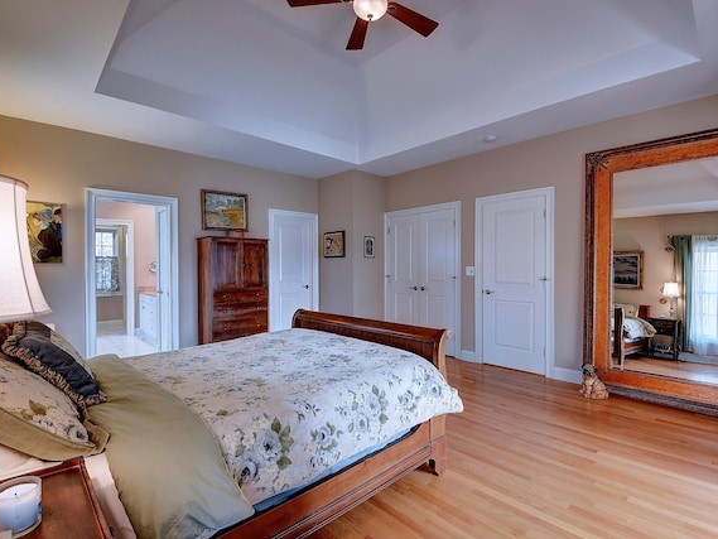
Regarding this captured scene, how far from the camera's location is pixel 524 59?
10.2 ft

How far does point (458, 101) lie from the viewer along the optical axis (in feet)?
12.3

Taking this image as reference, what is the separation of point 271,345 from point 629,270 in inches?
124

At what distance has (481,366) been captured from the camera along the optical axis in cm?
438

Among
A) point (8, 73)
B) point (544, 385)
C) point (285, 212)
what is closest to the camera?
point (8, 73)

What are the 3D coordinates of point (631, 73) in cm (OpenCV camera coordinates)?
(207, -148, 273)

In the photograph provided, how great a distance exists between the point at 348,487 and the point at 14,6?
123 inches

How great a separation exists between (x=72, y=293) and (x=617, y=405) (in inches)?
204

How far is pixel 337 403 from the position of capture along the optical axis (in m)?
1.59

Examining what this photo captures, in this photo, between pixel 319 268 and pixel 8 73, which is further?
pixel 319 268

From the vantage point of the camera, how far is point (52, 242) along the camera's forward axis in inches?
146

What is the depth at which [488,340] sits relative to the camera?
444 centimetres

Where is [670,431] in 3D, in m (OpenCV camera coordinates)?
(2.26, 1.17, 2.59)

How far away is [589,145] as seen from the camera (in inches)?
140

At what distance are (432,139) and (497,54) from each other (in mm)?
1065

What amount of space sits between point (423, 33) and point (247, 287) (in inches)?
131

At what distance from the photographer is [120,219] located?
6771 mm

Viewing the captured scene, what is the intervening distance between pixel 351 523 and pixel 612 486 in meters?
1.43

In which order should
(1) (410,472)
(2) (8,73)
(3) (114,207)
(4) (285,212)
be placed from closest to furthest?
(1) (410,472) < (2) (8,73) < (4) (285,212) < (3) (114,207)

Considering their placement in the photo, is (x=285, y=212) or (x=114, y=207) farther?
(x=114, y=207)

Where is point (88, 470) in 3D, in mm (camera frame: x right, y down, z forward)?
(-748, 557, 1067)

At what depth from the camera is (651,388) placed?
3110 millimetres

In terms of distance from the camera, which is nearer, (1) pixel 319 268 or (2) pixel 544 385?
(2) pixel 544 385
